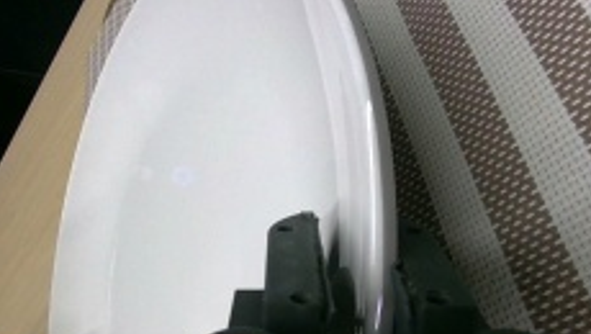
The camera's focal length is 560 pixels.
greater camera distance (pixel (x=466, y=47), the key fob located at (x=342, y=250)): not in view
